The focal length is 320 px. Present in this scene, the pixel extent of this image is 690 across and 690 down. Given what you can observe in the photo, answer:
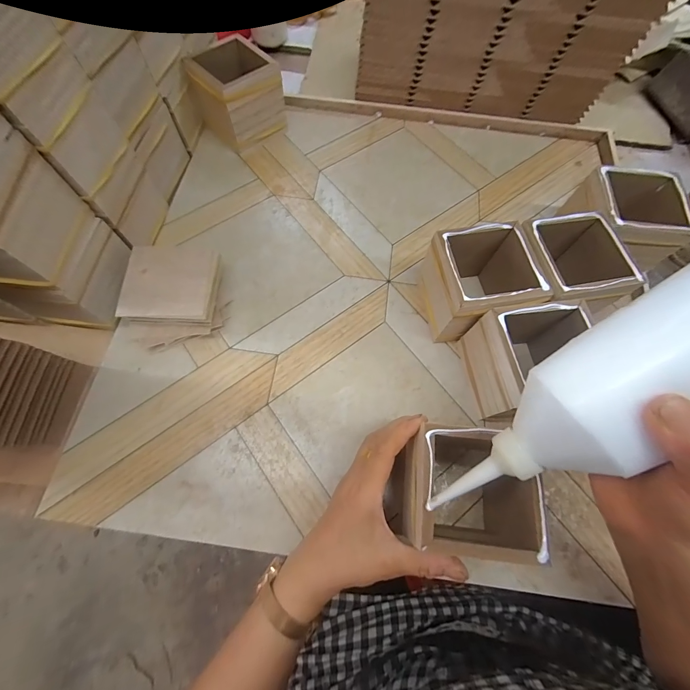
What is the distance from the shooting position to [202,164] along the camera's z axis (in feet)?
1.497

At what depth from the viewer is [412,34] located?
1.347 feet

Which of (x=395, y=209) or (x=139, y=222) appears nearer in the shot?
(x=139, y=222)

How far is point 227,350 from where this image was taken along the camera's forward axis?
0.355 m

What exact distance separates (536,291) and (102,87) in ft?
1.475

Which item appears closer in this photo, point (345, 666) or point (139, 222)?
point (345, 666)

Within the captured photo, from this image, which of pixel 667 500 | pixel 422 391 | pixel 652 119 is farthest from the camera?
pixel 652 119

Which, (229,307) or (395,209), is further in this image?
(395,209)

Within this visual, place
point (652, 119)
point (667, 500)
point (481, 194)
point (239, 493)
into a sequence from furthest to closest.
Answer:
point (652, 119) → point (481, 194) → point (239, 493) → point (667, 500)

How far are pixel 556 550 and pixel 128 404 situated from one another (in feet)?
1.434

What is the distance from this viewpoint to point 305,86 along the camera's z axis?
20.69 inches

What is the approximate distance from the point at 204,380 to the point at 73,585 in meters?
0.960

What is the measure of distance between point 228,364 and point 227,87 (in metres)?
0.335

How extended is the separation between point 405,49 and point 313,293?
0.355 metres

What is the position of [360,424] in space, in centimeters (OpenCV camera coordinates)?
(1.6, 8.2, 32.9)

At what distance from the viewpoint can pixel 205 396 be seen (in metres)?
0.341

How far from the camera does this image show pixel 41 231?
0.877 ft

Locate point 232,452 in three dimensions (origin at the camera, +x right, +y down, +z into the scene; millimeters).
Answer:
(-111, 106, 315)

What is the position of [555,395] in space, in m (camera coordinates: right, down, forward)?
(0.112, 0.027, 0.170)

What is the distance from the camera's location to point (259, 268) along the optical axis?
0.389 m

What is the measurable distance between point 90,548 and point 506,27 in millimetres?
1397

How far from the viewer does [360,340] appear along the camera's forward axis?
0.366 meters

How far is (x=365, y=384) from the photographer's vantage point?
0.345m
